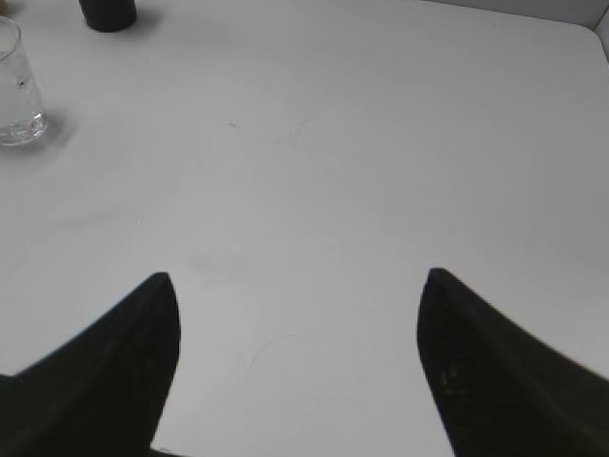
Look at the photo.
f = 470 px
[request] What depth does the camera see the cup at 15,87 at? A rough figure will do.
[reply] Depth: 16 inches.
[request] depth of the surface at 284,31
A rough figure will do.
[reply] It's about 22 inches away.
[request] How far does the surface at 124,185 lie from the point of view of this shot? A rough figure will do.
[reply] 16 inches.
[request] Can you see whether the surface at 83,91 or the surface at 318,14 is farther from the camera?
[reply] My answer is the surface at 318,14.
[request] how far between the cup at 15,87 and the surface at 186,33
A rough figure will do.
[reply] About 8 inches.
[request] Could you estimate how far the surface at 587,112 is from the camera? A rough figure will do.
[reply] 20 inches from the camera.
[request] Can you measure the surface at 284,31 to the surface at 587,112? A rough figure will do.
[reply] Around 14 inches, point to point.
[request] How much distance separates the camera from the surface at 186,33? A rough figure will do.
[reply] It's about 21 inches away.
